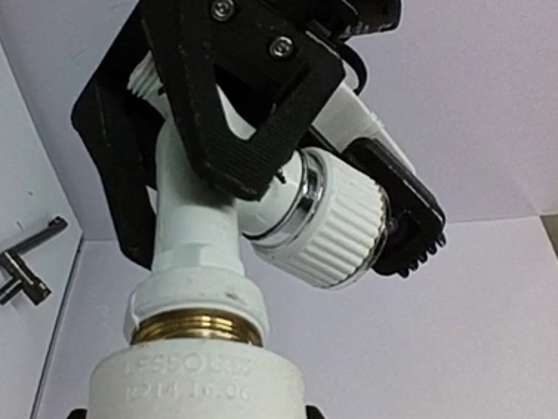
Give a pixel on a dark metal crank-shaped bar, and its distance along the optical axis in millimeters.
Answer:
(21, 268), 618 millimeters

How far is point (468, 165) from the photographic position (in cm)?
87.5

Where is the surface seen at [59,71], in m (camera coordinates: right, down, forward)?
(-0.323, -0.205, 0.690)

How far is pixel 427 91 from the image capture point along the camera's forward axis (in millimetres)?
761

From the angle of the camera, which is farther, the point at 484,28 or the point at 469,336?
the point at 469,336

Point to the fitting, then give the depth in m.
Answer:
(200, 415), 0.067 m

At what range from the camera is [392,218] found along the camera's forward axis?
19.4 cm

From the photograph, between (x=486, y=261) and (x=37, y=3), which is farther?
(x=486, y=261)

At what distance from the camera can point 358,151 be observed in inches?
7.51

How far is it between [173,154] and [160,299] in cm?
3.9

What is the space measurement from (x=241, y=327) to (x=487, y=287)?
2.905ft

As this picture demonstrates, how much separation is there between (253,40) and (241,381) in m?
0.105

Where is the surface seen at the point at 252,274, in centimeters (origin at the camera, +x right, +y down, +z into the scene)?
(-4.7, 11.7, 91.7)

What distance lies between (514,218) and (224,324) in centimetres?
102.7

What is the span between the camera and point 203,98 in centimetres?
11.3

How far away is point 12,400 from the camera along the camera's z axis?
2.040 feet

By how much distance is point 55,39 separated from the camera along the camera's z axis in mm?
651

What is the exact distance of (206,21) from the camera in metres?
0.128

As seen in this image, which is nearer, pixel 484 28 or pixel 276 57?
pixel 276 57

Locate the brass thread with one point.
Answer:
[197, 329]
